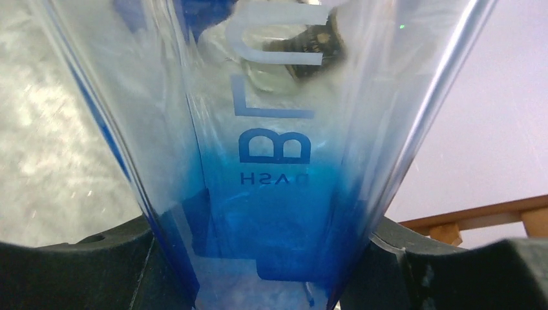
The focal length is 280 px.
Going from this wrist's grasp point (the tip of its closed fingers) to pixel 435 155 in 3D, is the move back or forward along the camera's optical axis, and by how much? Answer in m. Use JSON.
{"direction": "forward", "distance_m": 0.415}

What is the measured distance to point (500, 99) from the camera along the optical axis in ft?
1.644

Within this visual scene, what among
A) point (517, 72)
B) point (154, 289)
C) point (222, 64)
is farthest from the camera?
point (517, 72)

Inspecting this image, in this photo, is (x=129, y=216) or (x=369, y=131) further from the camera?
(x=129, y=216)

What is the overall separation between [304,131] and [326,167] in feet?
0.036

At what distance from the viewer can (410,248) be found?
0.208 ft

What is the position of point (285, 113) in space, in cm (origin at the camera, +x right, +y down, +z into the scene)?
(0.2, -0.9, 6.2)

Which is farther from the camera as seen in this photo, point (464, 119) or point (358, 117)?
point (464, 119)

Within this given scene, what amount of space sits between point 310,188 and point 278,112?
0.069ft

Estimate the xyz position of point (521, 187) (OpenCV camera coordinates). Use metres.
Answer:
(0.438, 0.061, 0.500)

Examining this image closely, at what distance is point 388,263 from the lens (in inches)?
2.47

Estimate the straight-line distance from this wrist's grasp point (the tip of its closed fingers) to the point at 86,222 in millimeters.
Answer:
118

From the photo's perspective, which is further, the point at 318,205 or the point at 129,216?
the point at 129,216

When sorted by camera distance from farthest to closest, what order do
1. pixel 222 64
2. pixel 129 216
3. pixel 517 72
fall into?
pixel 517 72 → pixel 129 216 → pixel 222 64

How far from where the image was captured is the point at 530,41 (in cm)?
47.2

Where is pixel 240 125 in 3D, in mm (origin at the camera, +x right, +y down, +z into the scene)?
(-9, -6, 64)

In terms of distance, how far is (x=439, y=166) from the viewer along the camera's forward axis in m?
0.562

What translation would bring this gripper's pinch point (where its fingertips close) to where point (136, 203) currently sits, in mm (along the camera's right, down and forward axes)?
(-97, 17, 51)

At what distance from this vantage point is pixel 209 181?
0.070 m

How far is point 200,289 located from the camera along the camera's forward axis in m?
0.090

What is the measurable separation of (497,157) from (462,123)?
0.287 feet

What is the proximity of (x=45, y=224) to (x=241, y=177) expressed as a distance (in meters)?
0.153

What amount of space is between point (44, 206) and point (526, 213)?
1.600 ft

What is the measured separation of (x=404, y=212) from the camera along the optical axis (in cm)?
60.6

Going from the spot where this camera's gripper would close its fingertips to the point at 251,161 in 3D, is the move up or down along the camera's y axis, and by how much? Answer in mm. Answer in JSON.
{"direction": "up", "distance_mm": 17}

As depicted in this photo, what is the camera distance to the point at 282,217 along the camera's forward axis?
7.4 cm
